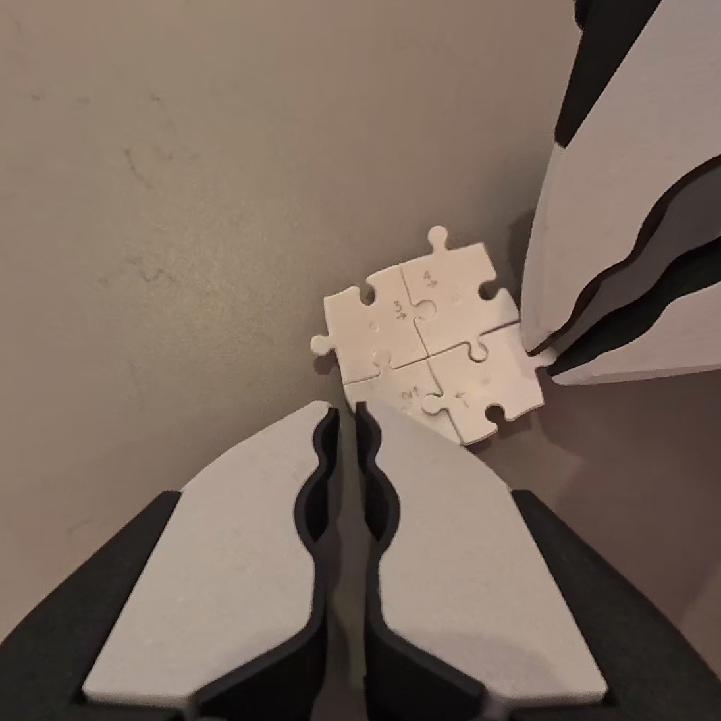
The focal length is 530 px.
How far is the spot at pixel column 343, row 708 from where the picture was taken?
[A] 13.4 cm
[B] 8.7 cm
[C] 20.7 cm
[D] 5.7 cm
A
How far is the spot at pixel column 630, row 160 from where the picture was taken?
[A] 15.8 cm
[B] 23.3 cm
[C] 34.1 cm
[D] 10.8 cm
D
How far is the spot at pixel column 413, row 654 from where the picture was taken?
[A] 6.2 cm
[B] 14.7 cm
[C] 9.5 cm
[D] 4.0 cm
A
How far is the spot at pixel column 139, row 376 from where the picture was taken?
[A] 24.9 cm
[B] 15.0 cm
B
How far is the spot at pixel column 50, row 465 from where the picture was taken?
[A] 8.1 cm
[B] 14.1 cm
B
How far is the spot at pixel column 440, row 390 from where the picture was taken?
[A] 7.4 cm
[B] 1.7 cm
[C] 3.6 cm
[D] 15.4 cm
D
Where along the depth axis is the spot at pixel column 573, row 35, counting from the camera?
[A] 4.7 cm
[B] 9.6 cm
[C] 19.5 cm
C
